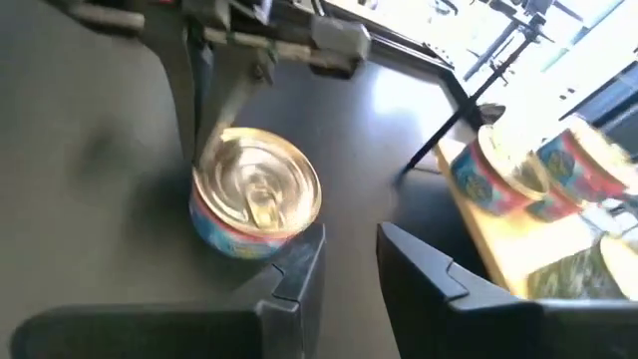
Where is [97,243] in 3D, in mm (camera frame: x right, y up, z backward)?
(-134, -37, -188)

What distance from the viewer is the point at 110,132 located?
236 millimetres

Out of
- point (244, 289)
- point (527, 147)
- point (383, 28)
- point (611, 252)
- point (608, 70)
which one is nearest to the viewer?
point (244, 289)

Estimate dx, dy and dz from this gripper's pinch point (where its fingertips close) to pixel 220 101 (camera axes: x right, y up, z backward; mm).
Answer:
(-74, 66, -84)

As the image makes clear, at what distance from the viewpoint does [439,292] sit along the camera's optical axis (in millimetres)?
63

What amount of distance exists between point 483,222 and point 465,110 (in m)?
0.113

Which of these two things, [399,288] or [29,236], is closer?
[399,288]

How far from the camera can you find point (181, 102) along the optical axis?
0.192 metres

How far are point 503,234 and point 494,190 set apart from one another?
46 millimetres

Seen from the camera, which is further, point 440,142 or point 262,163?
point 440,142

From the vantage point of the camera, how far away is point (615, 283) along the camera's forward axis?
21.5 cm

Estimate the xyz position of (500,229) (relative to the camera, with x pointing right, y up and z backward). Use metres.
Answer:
(0.165, -0.047, -0.307)

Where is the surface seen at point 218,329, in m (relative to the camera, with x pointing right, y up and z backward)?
(-0.012, -0.016, -0.035)

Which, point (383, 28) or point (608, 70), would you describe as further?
point (608, 70)

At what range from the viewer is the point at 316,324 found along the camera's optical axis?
82 mm

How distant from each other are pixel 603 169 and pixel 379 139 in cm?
21.7

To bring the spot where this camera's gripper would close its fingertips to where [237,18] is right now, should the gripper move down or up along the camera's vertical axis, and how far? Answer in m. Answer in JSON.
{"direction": "up", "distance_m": 0.111}

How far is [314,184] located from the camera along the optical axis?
239mm

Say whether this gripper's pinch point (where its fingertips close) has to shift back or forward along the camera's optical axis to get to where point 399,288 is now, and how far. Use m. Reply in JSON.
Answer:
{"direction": "back", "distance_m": 0.025}

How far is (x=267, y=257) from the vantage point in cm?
23.0

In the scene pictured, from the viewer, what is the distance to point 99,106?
9.66 inches

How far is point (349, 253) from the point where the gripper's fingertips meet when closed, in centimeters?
16.2

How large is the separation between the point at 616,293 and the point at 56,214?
0.355 m

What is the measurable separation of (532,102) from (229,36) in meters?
4.283

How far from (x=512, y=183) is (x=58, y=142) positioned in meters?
0.348

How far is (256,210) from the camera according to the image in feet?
0.681

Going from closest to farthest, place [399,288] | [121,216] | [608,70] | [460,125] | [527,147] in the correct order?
[399,288] < [121,216] < [527,147] < [460,125] < [608,70]
